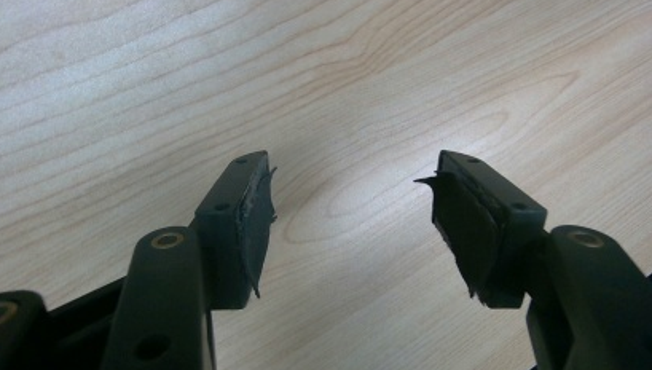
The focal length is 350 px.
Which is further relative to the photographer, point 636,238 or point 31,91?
point 636,238

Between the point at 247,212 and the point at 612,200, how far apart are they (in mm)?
210

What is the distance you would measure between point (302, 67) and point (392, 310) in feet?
0.390

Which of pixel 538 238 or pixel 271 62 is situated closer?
pixel 538 238

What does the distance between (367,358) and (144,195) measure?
122 mm

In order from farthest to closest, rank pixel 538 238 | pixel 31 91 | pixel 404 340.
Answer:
pixel 404 340 → pixel 31 91 → pixel 538 238

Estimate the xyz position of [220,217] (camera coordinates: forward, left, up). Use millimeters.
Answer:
(74, 22, -7)

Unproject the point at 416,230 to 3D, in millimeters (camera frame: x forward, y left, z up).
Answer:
(165, -43, -22)

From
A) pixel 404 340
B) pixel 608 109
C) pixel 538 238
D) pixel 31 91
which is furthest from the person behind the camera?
pixel 608 109

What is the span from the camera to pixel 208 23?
0.462 feet

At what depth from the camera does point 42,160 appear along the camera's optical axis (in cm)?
13.0

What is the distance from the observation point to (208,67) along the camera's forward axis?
5.57 inches

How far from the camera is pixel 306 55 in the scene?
0.150 meters

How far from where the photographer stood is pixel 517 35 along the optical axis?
0.569ft

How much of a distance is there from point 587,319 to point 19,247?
0.567ft

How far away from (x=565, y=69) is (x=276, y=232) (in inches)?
6.76

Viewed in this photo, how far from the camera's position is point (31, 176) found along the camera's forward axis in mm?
129

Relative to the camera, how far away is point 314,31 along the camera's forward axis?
0.150m

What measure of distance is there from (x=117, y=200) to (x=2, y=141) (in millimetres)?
44

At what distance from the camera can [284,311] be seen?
0.152 meters

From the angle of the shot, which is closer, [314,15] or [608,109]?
[314,15]

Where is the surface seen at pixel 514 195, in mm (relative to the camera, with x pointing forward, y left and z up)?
(80, -44, -2)

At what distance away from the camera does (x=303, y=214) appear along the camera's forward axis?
15.3 centimetres
